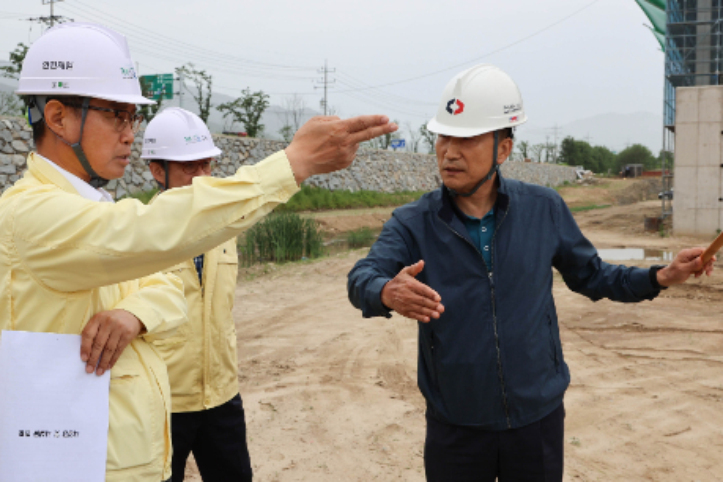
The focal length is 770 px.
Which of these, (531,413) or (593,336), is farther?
(593,336)

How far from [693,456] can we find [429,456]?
2.82m

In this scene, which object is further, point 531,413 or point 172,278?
point 531,413

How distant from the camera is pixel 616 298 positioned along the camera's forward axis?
293 centimetres

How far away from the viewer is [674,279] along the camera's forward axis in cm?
276

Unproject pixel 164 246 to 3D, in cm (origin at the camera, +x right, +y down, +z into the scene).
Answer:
(-40, 1, 155)

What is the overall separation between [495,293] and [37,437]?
1544 millimetres

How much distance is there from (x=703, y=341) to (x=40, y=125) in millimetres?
7147

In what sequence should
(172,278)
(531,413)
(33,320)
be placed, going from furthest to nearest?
(531,413) → (172,278) → (33,320)

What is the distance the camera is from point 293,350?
745 cm

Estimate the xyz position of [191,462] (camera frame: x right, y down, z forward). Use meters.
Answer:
(-1.05, 1.37, 4.62)

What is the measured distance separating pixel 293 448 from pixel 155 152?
239 centimetres

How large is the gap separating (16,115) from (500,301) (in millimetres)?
19743

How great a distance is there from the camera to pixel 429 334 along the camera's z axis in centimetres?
269

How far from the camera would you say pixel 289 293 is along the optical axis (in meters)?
10.5

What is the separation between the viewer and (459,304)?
2623 millimetres

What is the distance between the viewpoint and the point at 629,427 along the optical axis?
5333mm

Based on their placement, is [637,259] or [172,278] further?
[637,259]

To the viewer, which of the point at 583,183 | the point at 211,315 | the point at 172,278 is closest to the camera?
the point at 172,278

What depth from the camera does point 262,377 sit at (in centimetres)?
653

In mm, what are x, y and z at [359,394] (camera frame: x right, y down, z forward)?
(-15, 1223, 6072)

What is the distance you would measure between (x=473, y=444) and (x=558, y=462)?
1.04ft

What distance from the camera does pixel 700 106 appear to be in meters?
15.8
